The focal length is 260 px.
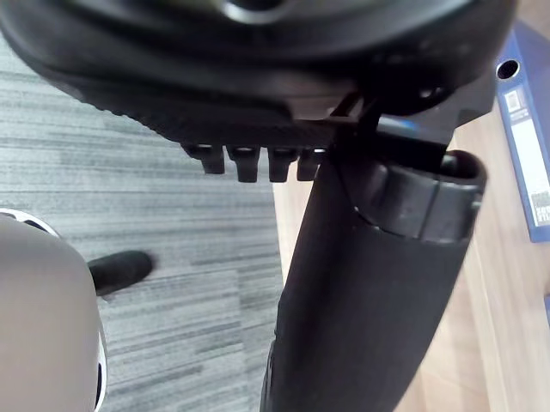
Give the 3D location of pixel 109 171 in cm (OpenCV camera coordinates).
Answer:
(-35.9, -9.8, 53.0)

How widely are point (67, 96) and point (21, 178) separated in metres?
0.18

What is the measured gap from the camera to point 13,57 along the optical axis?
488 mm

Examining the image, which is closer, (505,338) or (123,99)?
(123,99)

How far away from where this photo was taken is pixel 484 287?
0.26 metres

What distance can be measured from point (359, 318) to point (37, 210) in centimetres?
62.9

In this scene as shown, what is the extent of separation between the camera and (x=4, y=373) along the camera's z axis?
0.11 m

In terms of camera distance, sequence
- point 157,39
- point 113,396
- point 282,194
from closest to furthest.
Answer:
point 157,39
point 113,396
point 282,194

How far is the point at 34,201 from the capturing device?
0.47 metres

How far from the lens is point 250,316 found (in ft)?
1.99

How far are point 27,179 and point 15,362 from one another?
0.51 meters

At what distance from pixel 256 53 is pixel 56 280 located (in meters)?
0.18

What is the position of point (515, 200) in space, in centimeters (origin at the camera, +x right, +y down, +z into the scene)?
(27.8, -2.2, 30.8)

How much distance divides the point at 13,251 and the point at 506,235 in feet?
1.38

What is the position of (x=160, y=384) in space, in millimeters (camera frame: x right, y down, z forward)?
(-245, 327, 507)

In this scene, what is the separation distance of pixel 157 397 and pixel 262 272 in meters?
0.32

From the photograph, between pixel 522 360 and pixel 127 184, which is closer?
pixel 522 360

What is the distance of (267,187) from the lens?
2.240 ft

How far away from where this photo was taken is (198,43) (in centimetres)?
3.6

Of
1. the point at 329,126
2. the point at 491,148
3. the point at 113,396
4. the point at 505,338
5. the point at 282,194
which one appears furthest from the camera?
the point at 282,194

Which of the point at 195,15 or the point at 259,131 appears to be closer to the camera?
the point at 195,15

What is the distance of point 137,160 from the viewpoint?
0.56 m

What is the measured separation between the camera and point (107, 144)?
21.14 inches
